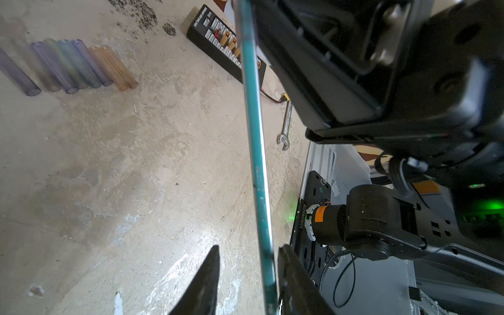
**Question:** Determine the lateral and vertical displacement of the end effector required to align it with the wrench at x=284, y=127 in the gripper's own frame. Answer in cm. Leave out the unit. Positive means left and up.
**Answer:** (-7.1, -2.9)

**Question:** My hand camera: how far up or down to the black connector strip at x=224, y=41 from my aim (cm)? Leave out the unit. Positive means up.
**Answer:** 11.5

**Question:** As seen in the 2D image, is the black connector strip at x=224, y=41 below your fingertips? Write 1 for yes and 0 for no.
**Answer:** 0

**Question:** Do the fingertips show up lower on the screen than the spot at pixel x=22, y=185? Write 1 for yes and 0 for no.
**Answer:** 1

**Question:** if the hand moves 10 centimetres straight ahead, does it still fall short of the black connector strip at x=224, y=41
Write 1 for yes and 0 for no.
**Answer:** 1

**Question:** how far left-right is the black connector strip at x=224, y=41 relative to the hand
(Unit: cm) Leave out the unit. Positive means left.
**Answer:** 4.4

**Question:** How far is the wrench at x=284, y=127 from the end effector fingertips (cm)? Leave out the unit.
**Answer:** 29.8

